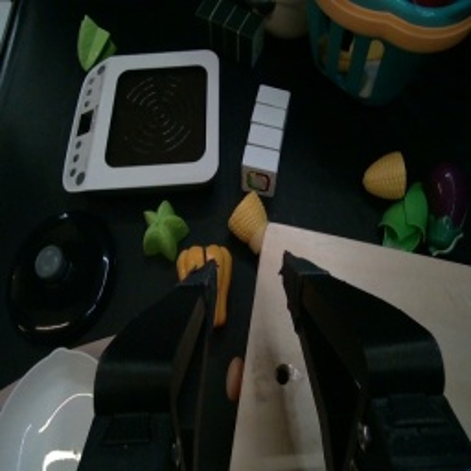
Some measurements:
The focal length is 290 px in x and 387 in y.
<question>What's the actual width across the white scale at pixel (148, 120)? I need it in cm.</question>
<answer>17.7</answer>
<question>Which one is closer to the lens, the white scale at pixel (148, 120) or the black lid at pixel (56, 276), in this image?</question>
<answer>black lid</answer>
<question>How far apart, point to point, are the white bowl at pixel (46, 414) and the black lid at pixel (56, 276)? I need it in cm.</question>
<answer>9.1</answer>
<question>the wooden board at pixel (413, 298) vs the white bowl at pixel (46, 414), which is further away</question>
<answer>white bowl</answer>
